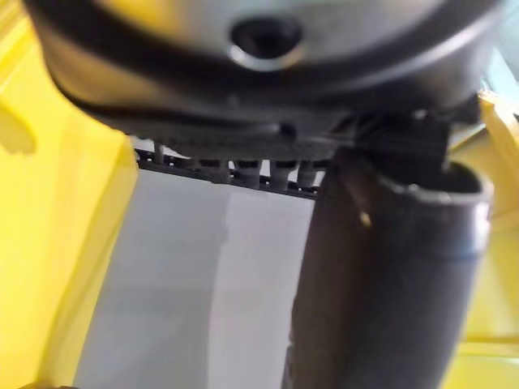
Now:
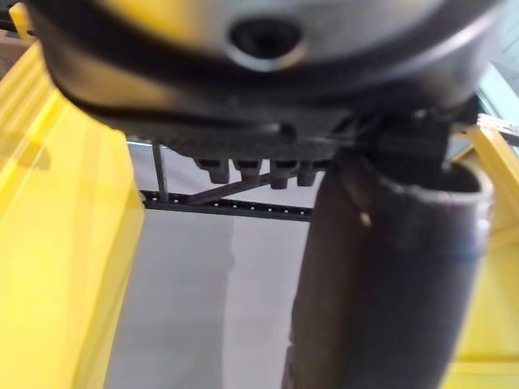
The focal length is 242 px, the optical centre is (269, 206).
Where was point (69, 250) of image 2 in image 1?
[50, 188]
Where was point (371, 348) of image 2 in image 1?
on the gripper
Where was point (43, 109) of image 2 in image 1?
hidden
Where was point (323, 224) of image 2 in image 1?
on the gripper
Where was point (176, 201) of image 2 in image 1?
[171, 164]
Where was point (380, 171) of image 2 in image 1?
on the gripper
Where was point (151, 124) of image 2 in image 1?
on the gripper
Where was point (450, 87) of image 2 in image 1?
on the gripper
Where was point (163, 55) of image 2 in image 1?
on the gripper
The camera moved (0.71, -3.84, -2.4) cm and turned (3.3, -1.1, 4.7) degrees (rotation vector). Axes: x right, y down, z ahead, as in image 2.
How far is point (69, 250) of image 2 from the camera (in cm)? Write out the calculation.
Same point in image 1: (50, 188)
Lens distortion: small
With the camera's turn undone = (50, 188) rotated by (-3.3, 1.1, -4.7) degrees = (58, 220)
Parallax in y = 220 - 250 = -30 px
Pixels from centre = 220 - 206 = 14 px
Depth = (focal length * move down - pixels from centre * move ahead) / parallax = (242 * (-3.84) - 14 * (-2.4)) / (-30) = (-929.28 - (-33.6)) / (-30) = -895.68 / (-30) = 29.9 cm
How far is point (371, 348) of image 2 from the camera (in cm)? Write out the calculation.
Same point in image 1: it moves with the camera, so can't triangulate
Depth by eye ~ 5.0 cm
